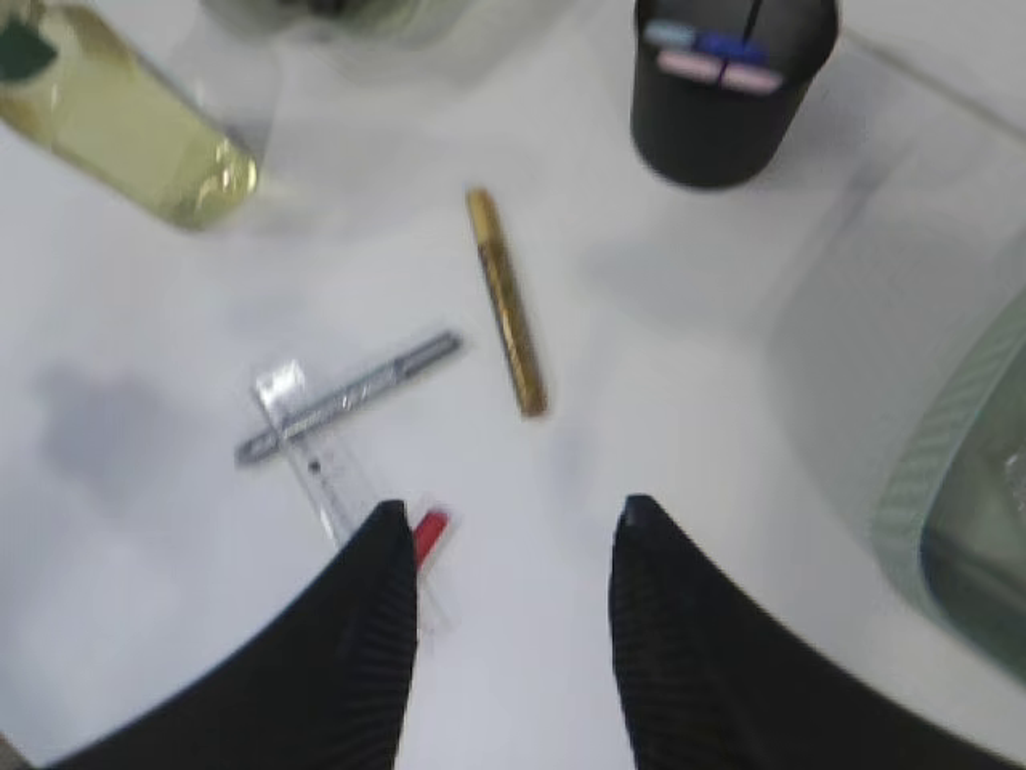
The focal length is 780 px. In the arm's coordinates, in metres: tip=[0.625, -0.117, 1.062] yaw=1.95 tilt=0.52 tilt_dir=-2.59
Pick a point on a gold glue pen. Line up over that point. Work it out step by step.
Gold glue pen: pixel (505, 302)
Going straight down, the gripper lands at: (555, 452)
Offset right in the picture ≈ -0.023 m
Offset up in the picture ≈ 0.076 m
Picture right, in the arm's axes = (cos(yaw), sin(yaw)) = (cos(1.95), sin(1.95)) = (-0.370, 0.929)
Picture up, in the arm's axes = (-sin(yaw), cos(yaw)) = (-0.929, -0.370)
Move = offset right * picture right + offset up * picture up = -0.023 * (-0.370, 0.929) + 0.076 * (-0.929, -0.370) = (-0.062, -0.049) m
New position = tip + move = (0.625, -0.117) + (-0.062, -0.049) = (0.563, -0.166) m
Length of the move = sqrt((-0.062)^2 + (-0.049)^2) = 0.079 m
Lined up already (within 0.02 m)? 0.079 >= 0.02, so no
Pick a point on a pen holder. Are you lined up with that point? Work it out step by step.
Pen holder: pixel (728, 113)
Going straight down, the gripper lands at: (555, 452)
Offset right in the picture ≈ 0.076 m
Offset up in the picture ≈ 0.141 m
Picture right, in the arm's axes = (cos(yaw), sin(yaw)) = (cos(1.95), sin(1.95)) = (-0.370, 0.929)
Picture up, in the arm's axes = (-sin(yaw), cos(yaw)) = (-0.929, -0.370)
Move = offset right * picture right + offset up * picture up = 0.076 * (-0.370, 0.929) + 0.141 * (-0.929, -0.370) = (-0.159, 0.018) m
New position = tip + move = (0.625, -0.117) + (-0.159, 0.018) = (0.466, -0.099) m
Length of the move = sqrt((-0.159)^2 + 0.018^2) = 0.160 m
Lined up (within 0.02 m)? 0.160 >= 0.02, so no
